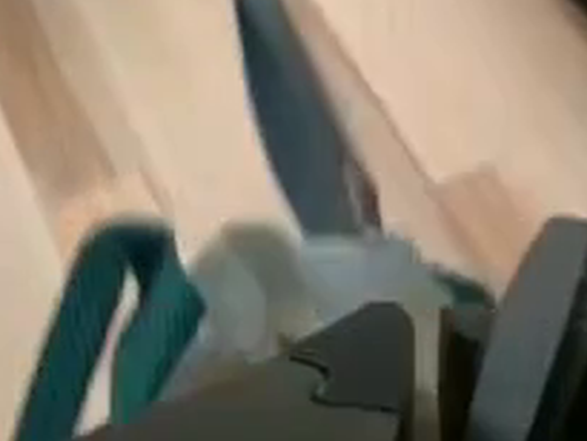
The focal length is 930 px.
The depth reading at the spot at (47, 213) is 13.4 inches.
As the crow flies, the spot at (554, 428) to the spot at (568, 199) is 11.0 inches.
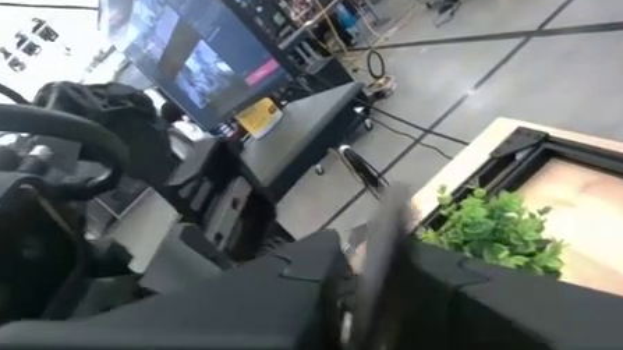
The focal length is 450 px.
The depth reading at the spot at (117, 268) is 6.7 inches.
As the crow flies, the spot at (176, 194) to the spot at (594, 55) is 106.3 inches.
